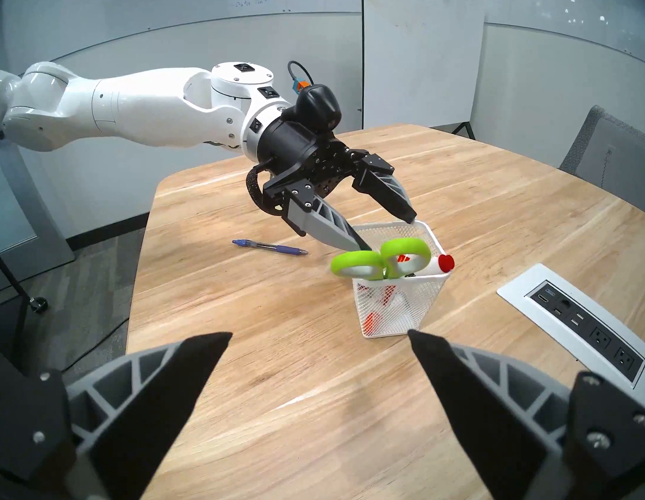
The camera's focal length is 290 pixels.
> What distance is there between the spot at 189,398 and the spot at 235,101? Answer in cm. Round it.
approx 33 cm
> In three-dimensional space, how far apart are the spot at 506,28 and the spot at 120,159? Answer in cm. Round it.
Approximately 308 cm.
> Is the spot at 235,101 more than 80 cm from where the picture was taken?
No.
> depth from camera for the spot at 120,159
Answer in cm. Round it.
Close to 172 cm.
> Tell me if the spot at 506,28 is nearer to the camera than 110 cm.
No.
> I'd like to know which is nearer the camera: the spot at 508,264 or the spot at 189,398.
The spot at 189,398, it seems.
